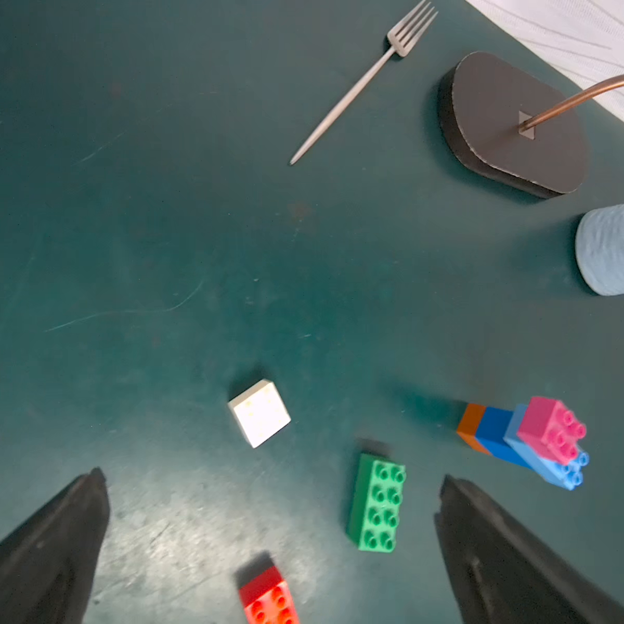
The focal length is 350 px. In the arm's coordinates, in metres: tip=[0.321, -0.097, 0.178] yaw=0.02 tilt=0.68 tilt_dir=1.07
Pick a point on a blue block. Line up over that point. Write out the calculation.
Blue block: pixel (492, 430)
Spot straight below the gripper: (188, 404)
Error right in the picture ≈ 0.251 m
Error up in the picture ≈ -0.029 m
Picture right, in the arm's axes = (cos(yaw), sin(yaw)) = (cos(0.02), sin(0.02)) = (1.000, 0.020)
Picture up, in the arm's axes = (-sin(yaw), cos(yaw)) = (-0.020, 1.000)
Move = error right × picture right + error up × picture up = 0.251 × (1.000, 0.020) + (-0.029) × (-0.020, 1.000) = (0.252, -0.024) m
Goal = tip + move = (0.321, -0.097) + (0.252, -0.024) = (0.573, -0.121) m
Distance to move = √(0.252² + (-0.024)²) = 0.253 m
Lined up already (within 0.02 m)? 0.253 ≥ 0.02, so no
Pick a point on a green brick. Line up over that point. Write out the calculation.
Green brick: pixel (380, 477)
Spot straight below the gripper: (188, 404)
Error right in the picture ≈ 0.147 m
Error up in the picture ≈ -0.058 m
Picture right, in the arm's axes = (cos(yaw), sin(yaw)) = (cos(0.02), sin(0.02)) = (1.000, 0.020)
Picture up, in the arm's axes = (-sin(yaw), cos(yaw)) = (-0.020, 1.000)
Move = error right × picture right + error up × picture up = 0.147 × (1.000, 0.020) + (-0.058) × (-0.020, 1.000) = (0.148, -0.055) m
Goal = tip + move = (0.321, -0.097) + (0.148, -0.055) = (0.469, -0.152) m
Distance to move = √(0.148² + (-0.055)²) = 0.158 m
Lined up already (within 0.02 m)? 0.158 ≥ 0.02, so no
